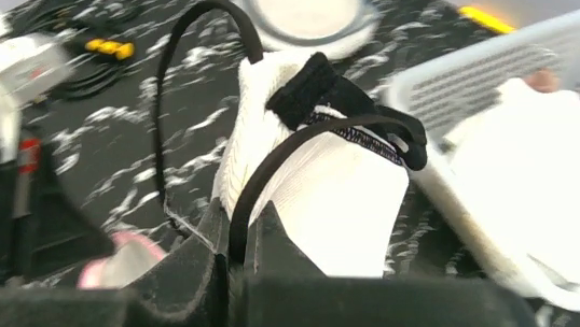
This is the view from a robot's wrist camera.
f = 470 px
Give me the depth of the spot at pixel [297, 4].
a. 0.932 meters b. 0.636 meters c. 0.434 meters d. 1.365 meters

b. 0.636 meters

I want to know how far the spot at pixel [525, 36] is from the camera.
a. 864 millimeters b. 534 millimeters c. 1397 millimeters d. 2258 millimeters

b. 534 millimeters

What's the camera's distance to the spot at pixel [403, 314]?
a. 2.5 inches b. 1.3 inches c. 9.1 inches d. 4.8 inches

b. 1.3 inches

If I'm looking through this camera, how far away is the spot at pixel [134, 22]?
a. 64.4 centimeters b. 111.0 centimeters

a. 64.4 centimeters

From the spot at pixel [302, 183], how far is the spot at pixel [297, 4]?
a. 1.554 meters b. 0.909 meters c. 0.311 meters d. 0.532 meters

d. 0.532 meters

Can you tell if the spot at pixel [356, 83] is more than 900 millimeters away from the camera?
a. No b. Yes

a. No

